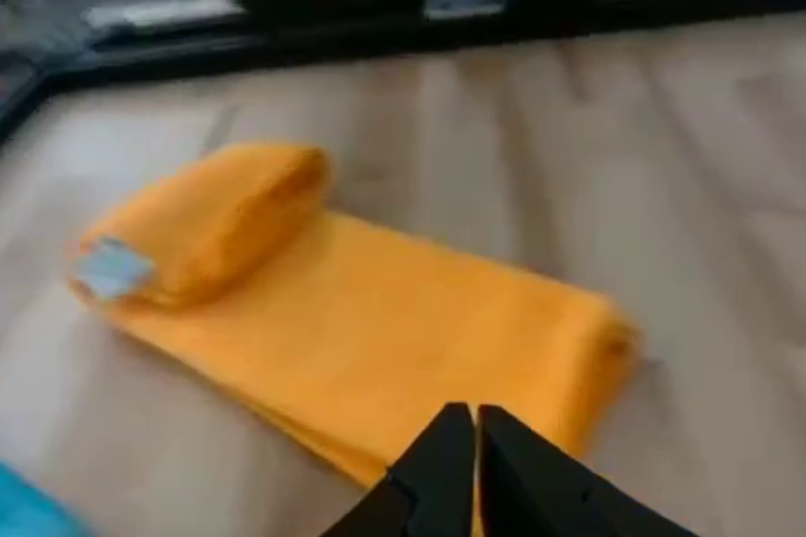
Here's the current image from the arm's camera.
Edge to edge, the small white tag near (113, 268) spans 1 in.
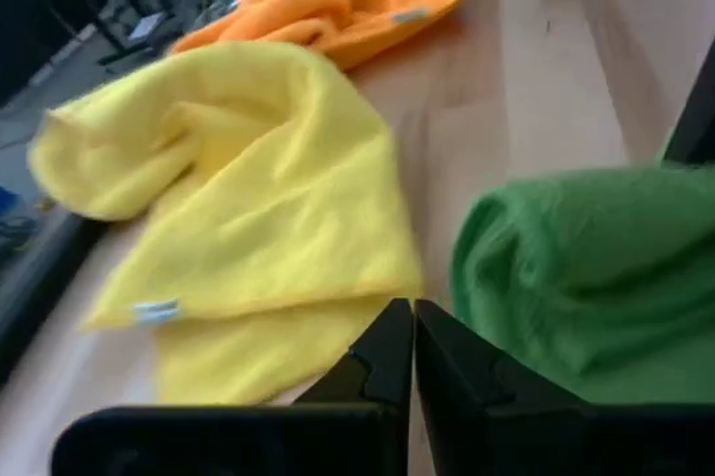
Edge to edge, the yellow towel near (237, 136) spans 6 in.
